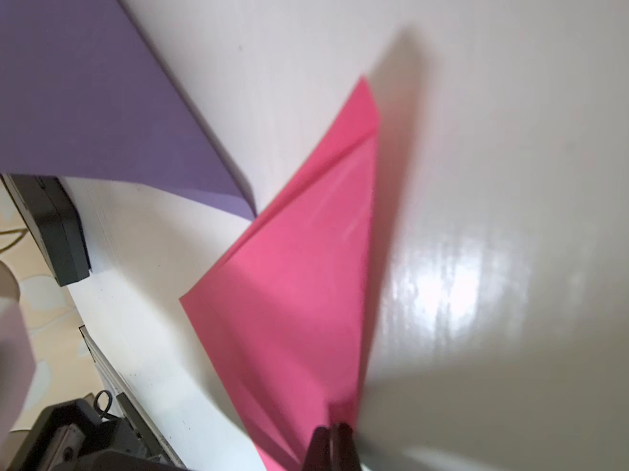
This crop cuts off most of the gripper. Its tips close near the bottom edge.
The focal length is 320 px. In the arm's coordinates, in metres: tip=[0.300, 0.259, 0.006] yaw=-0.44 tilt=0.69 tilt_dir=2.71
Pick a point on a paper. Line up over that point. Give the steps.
Paper: at (298, 290)
Spot straight below the gripper: (336, 437)
Offset right in the image ~ -0.011 m
Offset up in the image ~ 0.045 m
Image right, in the arm's axes = (cos(yaw), sin(yaw)) = (cos(-0.44), sin(-0.44)) = (0.905, -0.426)
Image up, in the arm's axes = (-sin(yaw), cos(yaw)) = (0.426, 0.905)
Move = offset right * image right + offset up * image up = -0.011 * (0.905, -0.426) + 0.045 * (0.426, 0.905) = (0.009, 0.045) m
Target = tip + move = (0.300, 0.259) + (0.009, 0.045) = (0.309, 0.304) m
Distance to move = sqrt(0.009**2 + 0.045**2) = 0.046 m
Lined up before moving (within 0.02 m)? 0.046 >= 0.02, so no
